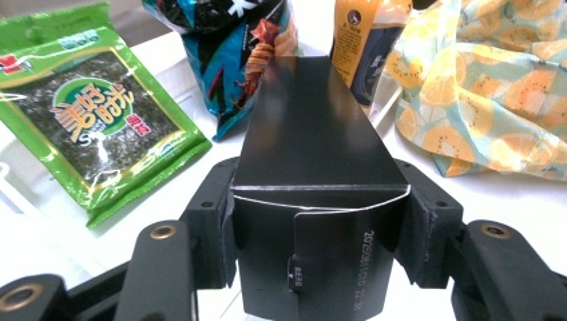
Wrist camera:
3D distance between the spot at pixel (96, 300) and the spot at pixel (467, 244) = 81 millimetres
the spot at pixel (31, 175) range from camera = 217 millimetres
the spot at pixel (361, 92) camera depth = 268 millimetres
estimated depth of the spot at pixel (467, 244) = 63 millimetres
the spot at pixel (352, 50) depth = 238 millimetres
